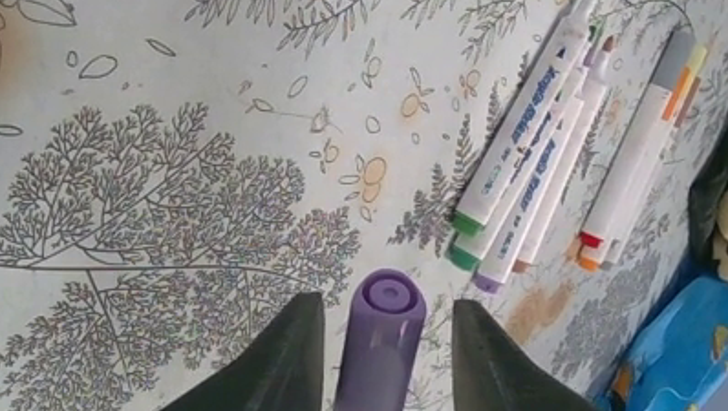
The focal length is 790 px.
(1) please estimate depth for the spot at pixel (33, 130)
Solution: ~16.0 centimeters
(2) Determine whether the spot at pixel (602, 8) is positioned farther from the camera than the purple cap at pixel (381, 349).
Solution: Yes
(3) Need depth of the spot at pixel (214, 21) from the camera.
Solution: ~18.2 centimeters
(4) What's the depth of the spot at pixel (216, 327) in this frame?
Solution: ~23.0 centimeters
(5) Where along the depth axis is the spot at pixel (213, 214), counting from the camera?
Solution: ~20.9 centimeters
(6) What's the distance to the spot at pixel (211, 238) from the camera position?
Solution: ~21.2 centimeters
